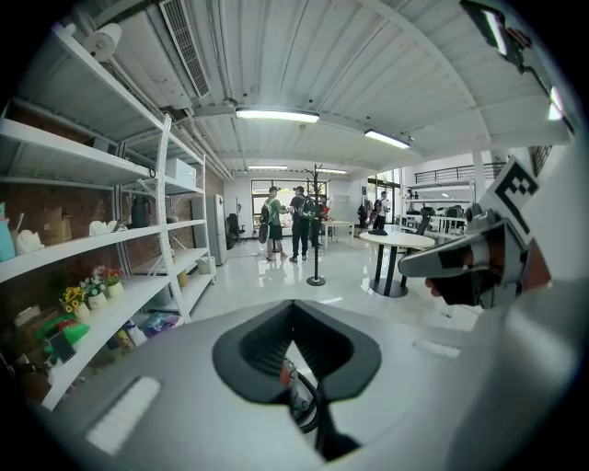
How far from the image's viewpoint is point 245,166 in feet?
14.87

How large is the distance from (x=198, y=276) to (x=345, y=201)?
527.8cm

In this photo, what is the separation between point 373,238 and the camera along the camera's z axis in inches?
59.95

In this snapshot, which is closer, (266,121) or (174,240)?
(174,240)

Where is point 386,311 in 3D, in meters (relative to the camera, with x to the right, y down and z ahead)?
(0.979, 0.775, 1.243)

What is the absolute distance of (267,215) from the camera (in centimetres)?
299.8

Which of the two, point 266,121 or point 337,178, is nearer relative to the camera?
point 266,121

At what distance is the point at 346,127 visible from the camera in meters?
2.05

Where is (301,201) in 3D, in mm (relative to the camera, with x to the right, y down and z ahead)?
(143, -772, 2828)

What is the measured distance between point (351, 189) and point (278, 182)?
289.2 centimetres

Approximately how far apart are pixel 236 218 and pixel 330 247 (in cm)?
351.1

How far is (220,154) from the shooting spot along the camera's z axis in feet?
10.81

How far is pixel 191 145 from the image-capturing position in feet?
6.40

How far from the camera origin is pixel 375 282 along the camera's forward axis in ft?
6.05

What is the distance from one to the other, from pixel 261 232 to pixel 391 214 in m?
5.04

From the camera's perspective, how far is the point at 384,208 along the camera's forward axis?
4.24m

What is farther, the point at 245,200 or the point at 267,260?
the point at 245,200

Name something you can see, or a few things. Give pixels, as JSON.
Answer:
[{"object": "slit", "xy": [295, 391]}]
